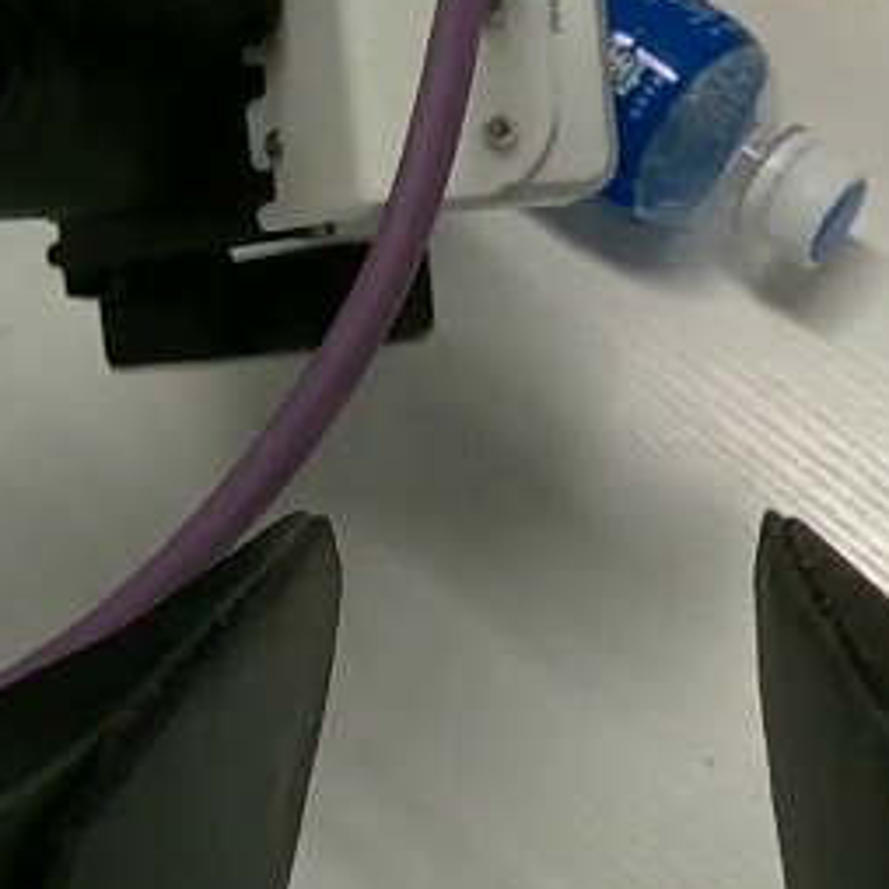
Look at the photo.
If the bottle @ (708,148) were pushed to the right in the image, would it end up nearer the photo's centre?
Answer: no
Which direction of camera yaw, left or right, would take the white cap @ (799,208) farther from the middle of the image?
Answer: left
Which way should a virtual pan shift the view, right or left, so that the white cap @ (799,208) drifts toward the centre?
Answer: right
